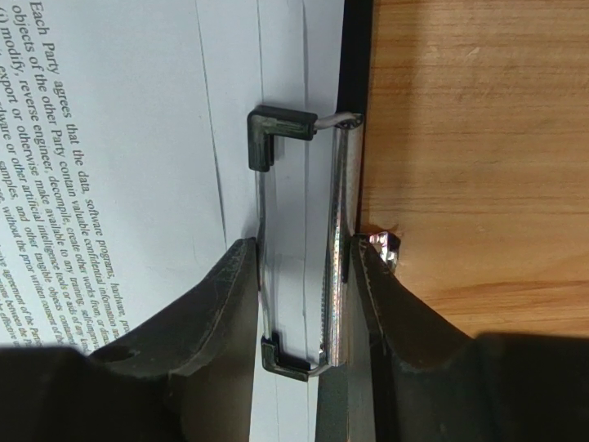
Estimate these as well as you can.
**Question:** Depth-wise, which is further back, the surface at [199, 71] or the metal clip located at [337, 219]?
A: the metal clip located at [337, 219]
B: the surface at [199, 71]
**Answer:** A

**Question:** Depth-wise, which is further back, the surface at [551, 187] or the folder located at [361, 10]?
A: the folder located at [361, 10]
B: the surface at [551, 187]
**Answer:** B

**Question:** Depth-wise, which is further back, the surface at [575, 318] or the surface at [238, 26]?
A: the surface at [238, 26]
B: the surface at [575, 318]
**Answer:** B

